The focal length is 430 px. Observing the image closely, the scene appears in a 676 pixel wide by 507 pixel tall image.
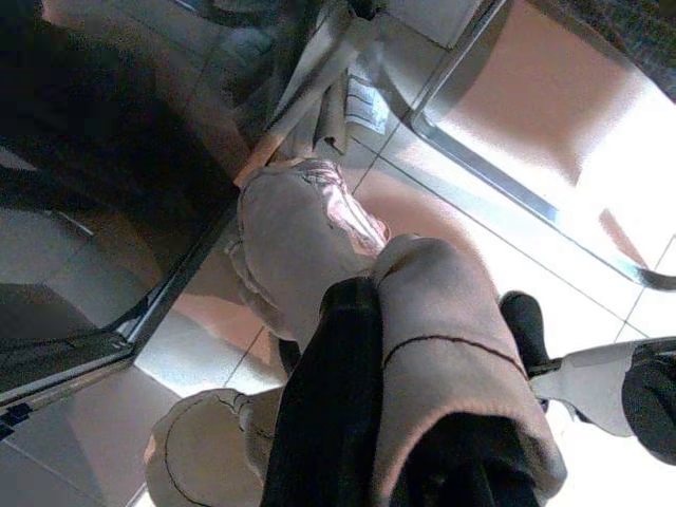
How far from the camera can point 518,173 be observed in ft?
2.307

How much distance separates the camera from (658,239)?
2.341ft

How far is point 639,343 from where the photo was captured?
1.407 ft

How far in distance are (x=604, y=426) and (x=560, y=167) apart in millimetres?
418

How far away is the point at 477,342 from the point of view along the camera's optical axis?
0.216ft

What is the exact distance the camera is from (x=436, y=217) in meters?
0.698

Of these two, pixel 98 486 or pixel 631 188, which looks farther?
pixel 631 188

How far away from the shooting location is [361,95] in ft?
2.276

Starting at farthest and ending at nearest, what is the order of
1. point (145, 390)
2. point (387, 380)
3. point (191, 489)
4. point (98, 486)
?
point (145, 390)
point (98, 486)
point (191, 489)
point (387, 380)

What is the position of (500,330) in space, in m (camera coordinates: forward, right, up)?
(0.073, 0.027, -0.013)

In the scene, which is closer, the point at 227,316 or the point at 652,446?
the point at 652,446

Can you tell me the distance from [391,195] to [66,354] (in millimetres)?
491

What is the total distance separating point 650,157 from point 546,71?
8.84 inches

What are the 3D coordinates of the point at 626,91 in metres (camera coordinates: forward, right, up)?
(0.711, 0.470, 0.266)

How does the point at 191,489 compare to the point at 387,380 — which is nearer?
the point at 387,380

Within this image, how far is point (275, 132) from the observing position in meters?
0.691

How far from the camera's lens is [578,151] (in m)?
0.708

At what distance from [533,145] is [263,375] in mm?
571

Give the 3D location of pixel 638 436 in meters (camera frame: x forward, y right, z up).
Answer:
(0.389, 0.268, -0.167)

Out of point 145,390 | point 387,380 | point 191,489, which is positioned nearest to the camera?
point 387,380

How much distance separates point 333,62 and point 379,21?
105mm

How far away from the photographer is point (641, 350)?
415 mm

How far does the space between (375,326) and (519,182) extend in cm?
70.3
